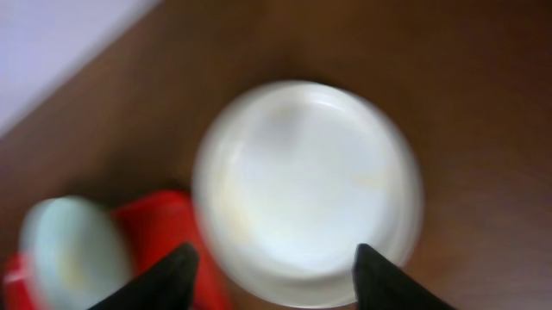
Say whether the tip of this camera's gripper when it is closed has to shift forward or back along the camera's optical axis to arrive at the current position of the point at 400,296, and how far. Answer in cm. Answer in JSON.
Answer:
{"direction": "back", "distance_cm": 3.4}

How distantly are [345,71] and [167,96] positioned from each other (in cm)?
20.9

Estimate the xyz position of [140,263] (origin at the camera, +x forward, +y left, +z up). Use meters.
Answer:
(0.342, 0.164, -0.136)

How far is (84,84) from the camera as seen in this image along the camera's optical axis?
40.8cm

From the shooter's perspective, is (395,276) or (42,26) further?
(42,26)

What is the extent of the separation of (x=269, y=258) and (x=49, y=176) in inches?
15.85

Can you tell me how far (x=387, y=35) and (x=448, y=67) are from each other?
0.172 feet

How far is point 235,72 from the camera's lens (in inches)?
11.41

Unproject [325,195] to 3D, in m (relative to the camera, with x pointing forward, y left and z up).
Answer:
(0.240, -0.045, -0.036)

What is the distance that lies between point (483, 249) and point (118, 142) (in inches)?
15.83

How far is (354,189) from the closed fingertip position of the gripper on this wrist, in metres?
0.149

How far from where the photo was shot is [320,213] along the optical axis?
241mm

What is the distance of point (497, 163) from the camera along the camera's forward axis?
190 mm

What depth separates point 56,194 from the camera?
43.2 centimetres

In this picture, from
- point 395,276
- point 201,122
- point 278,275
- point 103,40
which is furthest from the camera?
point 103,40

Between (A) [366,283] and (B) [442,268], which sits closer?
(A) [366,283]

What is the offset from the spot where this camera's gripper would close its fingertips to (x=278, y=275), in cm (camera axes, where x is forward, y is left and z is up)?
(16.0, -0.4, -7.7)

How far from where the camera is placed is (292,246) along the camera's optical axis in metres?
0.251

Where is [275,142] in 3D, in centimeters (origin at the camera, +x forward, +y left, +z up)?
(26.1, -0.2, 1.1)

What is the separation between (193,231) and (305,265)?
13.0 cm

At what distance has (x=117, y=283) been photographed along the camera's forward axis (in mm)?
350

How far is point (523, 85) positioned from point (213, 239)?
0.281m

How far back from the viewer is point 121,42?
373 mm

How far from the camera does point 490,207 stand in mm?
191

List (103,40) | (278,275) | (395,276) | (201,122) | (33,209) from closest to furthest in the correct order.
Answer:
(395,276) < (278,275) < (201,122) < (103,40) < (33,209)

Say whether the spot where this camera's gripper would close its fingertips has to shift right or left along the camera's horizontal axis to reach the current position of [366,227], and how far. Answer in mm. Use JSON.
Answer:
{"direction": "right", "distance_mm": 74}

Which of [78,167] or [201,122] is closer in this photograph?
[201,122]
